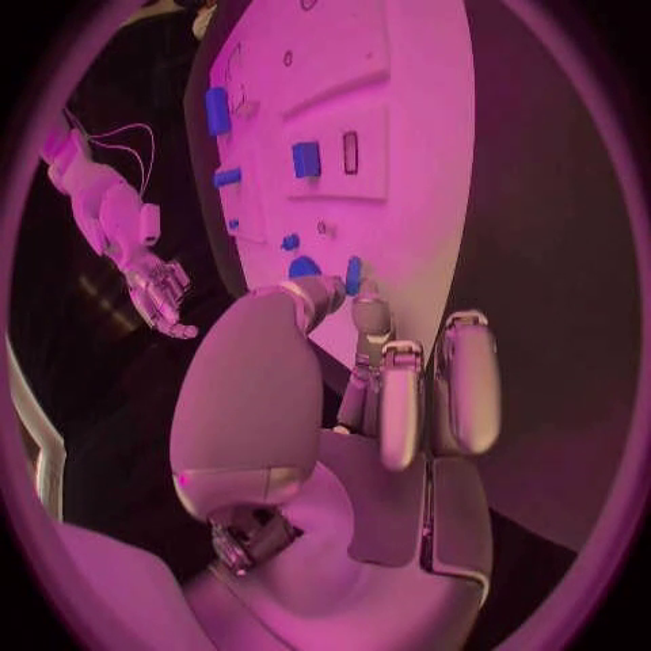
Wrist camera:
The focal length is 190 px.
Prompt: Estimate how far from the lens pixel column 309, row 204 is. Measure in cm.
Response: 16.7

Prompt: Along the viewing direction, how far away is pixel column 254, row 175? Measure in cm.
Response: 20.1

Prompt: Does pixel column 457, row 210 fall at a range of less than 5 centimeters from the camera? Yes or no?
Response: No.

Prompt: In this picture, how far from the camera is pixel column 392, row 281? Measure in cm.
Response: 14.5

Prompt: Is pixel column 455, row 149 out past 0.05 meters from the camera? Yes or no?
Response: Yes.

